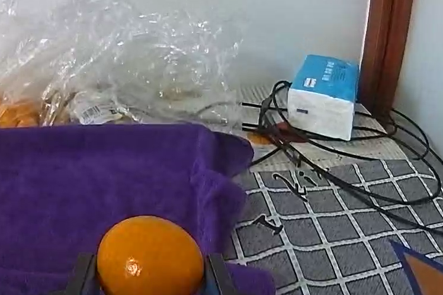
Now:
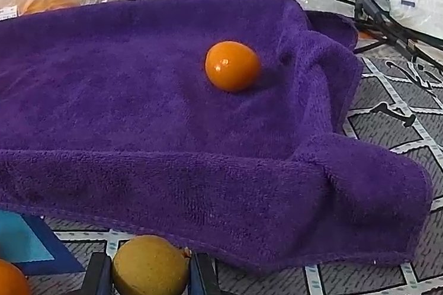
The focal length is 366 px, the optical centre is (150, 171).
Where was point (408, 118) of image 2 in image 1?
[277, 227]
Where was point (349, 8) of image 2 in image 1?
[255, 112]
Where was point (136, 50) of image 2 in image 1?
[88, 169]
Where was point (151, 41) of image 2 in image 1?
[99, 160]
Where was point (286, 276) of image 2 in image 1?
out of view
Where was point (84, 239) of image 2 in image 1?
out of view
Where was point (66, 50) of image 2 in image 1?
[33, 163]
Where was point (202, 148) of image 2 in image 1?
hidden
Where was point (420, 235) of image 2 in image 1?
out of view
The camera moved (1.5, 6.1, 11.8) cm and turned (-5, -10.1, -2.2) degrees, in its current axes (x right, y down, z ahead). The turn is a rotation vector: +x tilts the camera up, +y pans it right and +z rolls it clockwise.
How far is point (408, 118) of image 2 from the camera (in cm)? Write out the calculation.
Same point in image 1: (277, 227)
Lens distortion: too large to triangulate
Estimated depth ~ 17.4 cm
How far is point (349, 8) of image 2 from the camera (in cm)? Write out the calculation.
Same point in image 1: (255, 112)
Lens distortion: too large to triangulate
Estimated depth ~ 32.2 cm
